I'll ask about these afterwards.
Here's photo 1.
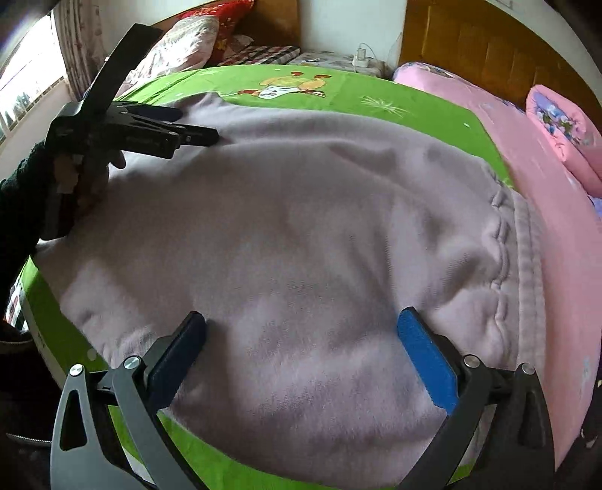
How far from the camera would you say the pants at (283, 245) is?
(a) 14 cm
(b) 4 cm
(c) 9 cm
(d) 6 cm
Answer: (a)
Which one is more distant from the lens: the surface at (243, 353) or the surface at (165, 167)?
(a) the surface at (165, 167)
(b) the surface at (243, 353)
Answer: (a)
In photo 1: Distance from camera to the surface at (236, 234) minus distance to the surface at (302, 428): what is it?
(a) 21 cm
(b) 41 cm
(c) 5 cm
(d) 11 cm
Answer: (c)
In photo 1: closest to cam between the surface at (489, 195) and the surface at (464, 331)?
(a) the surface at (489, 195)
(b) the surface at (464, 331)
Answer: (b)
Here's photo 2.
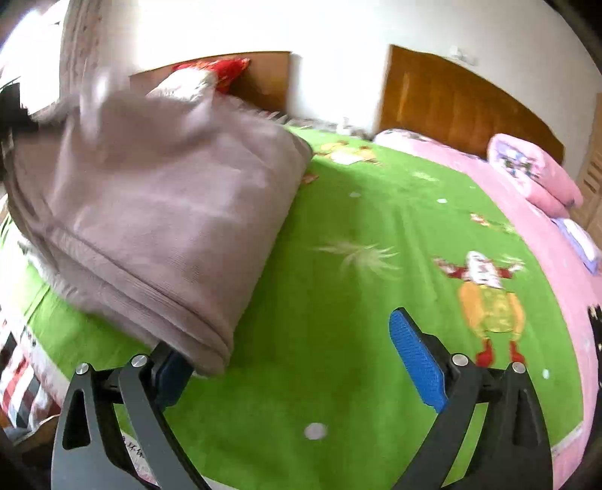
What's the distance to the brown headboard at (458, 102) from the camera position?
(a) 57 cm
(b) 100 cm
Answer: (b)
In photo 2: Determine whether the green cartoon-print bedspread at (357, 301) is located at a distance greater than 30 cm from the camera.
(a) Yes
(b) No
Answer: (b)
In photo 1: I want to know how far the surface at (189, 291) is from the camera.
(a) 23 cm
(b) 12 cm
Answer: (b)
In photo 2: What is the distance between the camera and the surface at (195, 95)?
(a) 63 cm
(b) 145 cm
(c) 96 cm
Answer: (c)
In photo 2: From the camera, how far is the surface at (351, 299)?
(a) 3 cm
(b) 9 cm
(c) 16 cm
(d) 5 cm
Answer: (c)
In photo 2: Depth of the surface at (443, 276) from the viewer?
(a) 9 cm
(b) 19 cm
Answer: (b)
